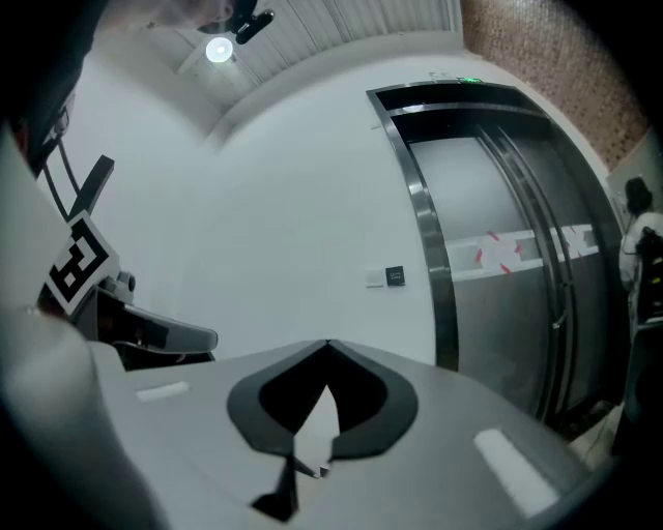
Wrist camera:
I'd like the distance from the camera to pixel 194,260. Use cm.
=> about 145cm
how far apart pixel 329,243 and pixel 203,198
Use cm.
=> about 210cm
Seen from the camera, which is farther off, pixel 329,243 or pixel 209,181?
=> pixel 209,181
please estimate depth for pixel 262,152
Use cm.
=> about 140cm
